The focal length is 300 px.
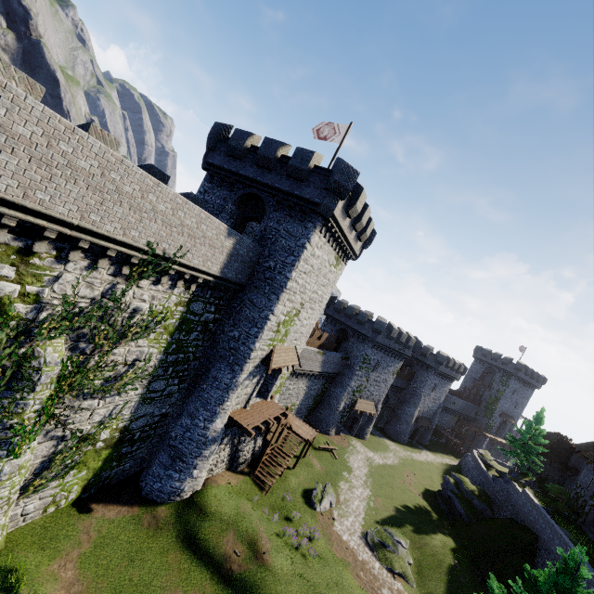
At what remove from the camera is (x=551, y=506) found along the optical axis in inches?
1194

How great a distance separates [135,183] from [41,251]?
142 inches

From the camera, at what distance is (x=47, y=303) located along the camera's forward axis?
33.2 feet

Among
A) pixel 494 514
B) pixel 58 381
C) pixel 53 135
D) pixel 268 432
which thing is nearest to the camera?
pixel 53 135

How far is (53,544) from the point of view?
531 inches

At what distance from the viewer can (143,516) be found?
1653cm

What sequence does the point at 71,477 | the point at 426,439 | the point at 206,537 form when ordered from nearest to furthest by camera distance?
the point at 71,477 < the point at 206,537 < the point at 426,439

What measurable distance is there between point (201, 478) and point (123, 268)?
14.5 meters

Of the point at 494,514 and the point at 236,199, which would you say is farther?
the point at 494,514

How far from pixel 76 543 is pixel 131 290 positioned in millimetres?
12437

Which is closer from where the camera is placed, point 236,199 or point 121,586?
point 121,586

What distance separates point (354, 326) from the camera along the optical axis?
42.2m

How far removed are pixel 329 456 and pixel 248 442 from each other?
14593 millimetres

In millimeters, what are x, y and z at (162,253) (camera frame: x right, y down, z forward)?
(-5578, -1795, 12352)

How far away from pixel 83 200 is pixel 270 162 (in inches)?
476

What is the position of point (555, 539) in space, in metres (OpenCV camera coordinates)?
(21.06, 19.78, 24.20)

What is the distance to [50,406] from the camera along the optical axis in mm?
11414

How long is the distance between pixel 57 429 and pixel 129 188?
10.6 m

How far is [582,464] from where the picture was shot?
121ft

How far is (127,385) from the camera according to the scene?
570 inches

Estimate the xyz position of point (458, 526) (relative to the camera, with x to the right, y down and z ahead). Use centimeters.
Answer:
(1772, 2514, 3250)

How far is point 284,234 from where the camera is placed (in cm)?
1867

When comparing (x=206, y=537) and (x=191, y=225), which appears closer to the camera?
(x=191, y=225)
